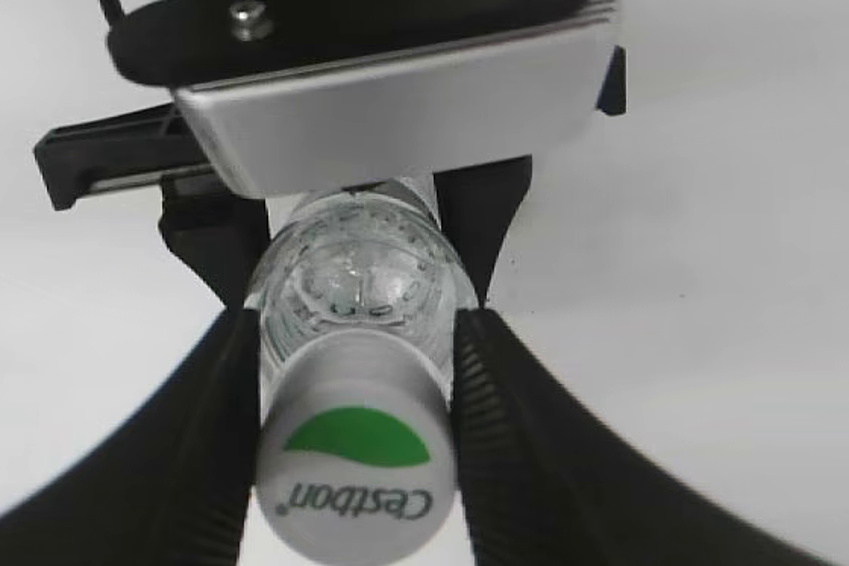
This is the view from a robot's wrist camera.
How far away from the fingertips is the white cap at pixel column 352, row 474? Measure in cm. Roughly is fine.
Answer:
2 centimetres
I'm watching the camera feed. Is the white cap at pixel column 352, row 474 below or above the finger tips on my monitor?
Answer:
below
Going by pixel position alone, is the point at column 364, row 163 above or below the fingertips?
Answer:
above
